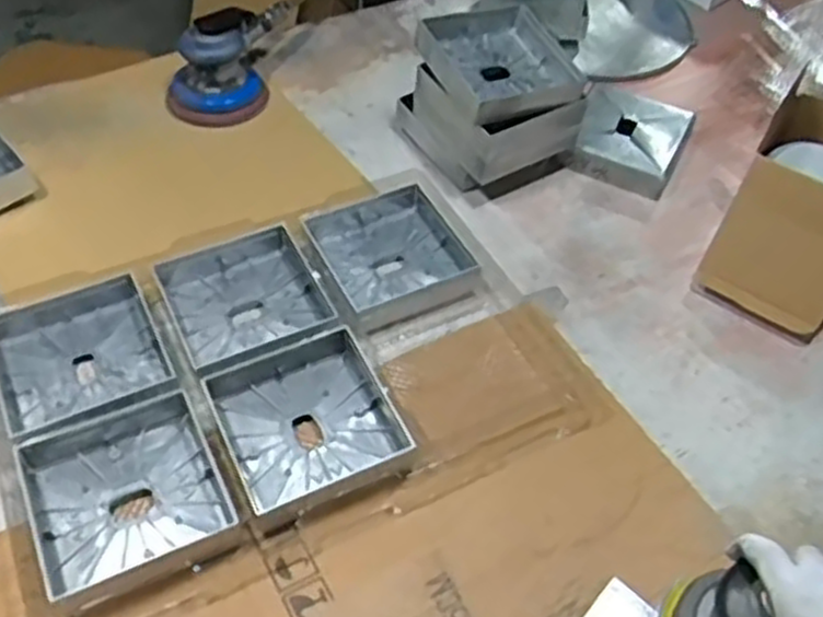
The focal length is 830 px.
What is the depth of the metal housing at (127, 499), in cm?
64.6
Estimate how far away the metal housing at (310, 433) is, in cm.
69.2
